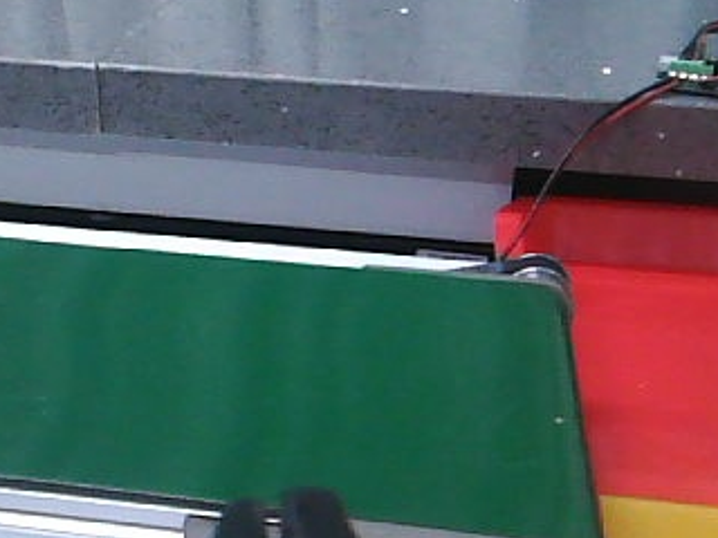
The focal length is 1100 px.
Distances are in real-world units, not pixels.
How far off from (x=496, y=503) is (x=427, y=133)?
0.961 ft

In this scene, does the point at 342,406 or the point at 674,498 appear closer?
the point at 342,406

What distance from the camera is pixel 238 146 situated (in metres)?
0.59

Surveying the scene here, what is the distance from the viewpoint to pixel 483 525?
29.3 cm

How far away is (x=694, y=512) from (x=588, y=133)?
0.760 ft

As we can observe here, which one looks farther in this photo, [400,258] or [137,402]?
[400,258]

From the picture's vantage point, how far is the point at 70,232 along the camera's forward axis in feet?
2.00

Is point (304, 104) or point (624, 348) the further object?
point (304, 104)

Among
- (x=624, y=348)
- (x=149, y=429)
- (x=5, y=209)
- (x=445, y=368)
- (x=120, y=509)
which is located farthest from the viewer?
(x=5, y=209)

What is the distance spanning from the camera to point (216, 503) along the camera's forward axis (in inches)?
11.61

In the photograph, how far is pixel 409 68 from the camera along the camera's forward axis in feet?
1.92

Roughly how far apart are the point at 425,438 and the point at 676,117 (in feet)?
0.92

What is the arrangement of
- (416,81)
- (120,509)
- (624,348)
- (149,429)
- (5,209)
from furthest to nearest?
(5,209), (416,81), (624,348), (149,429), (120,509)

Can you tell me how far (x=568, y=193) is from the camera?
1.923 feet

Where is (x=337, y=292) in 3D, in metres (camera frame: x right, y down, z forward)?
(-0.008, 0.009, 0.407)

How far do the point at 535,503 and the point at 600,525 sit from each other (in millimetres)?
17

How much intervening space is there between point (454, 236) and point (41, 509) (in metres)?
0.35

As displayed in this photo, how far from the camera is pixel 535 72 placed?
58.4 centimetres

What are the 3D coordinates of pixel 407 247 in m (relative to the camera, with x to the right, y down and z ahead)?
(0.026, -0.012, 0.612)

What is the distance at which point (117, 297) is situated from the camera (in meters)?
0.40

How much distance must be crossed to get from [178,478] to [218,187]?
0.32m

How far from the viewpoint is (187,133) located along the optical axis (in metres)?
0.58

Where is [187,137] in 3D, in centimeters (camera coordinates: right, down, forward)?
(-9.0, -6.9, 57.8)
